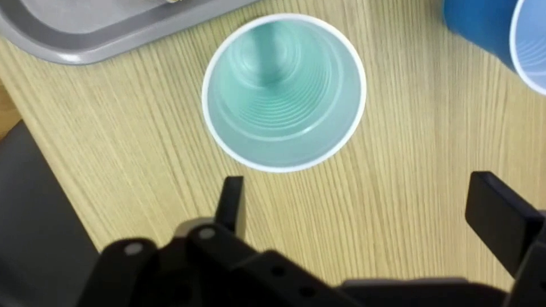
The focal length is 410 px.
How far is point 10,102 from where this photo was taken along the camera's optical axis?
1.035 meters

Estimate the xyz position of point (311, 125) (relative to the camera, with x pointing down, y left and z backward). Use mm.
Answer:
(-19, -26, -278)

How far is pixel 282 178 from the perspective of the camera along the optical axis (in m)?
0.389

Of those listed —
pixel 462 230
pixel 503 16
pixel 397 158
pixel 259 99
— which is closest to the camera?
pixel 503 16

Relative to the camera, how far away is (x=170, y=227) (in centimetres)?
39.8

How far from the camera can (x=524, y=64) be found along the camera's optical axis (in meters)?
0.291

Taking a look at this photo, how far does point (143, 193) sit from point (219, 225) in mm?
281

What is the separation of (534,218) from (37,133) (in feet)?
1.154

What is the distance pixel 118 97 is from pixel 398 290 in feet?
0.980

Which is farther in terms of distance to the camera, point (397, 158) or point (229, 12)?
point (397, 158)

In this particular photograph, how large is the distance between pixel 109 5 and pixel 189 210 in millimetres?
189

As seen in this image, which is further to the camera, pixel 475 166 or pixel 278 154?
pixel 475 166

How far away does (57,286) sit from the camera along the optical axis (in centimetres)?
76.2

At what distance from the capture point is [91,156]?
35.6cm

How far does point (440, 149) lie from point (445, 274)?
164 millimetres

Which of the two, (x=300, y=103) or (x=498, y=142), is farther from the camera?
(x=498, y=142)

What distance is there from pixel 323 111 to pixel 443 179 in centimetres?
20.1

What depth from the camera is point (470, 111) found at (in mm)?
384

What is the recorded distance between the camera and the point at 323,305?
8.0 cm

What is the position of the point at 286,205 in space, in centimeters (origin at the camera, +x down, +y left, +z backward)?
(5.1, -1.3, -40.3)

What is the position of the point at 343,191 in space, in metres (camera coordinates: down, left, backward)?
(0.037, -0.069, -0.405)

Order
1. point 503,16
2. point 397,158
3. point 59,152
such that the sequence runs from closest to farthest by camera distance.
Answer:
point 503,16, point 59,152, point 397,158

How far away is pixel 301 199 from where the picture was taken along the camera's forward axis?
40.2 cm
